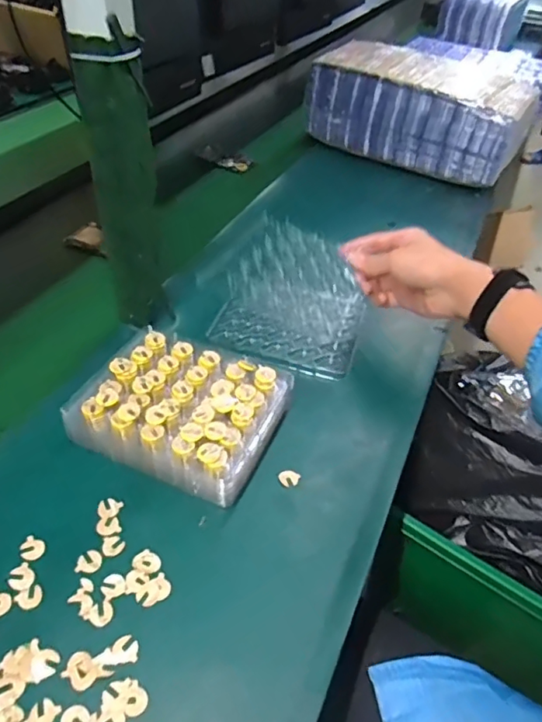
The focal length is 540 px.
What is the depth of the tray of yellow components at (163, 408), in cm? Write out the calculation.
Edge pixels: (87, 380), (262, 455)
Physical size ~ 18.4 cm
Size in pixels = sqrt((262 - 87)**2 + (455 - 380)**2) = 190 px
Depth = focal length * physical size / size in pixels = 540 * 18.4 / 190 = 52.3 cm
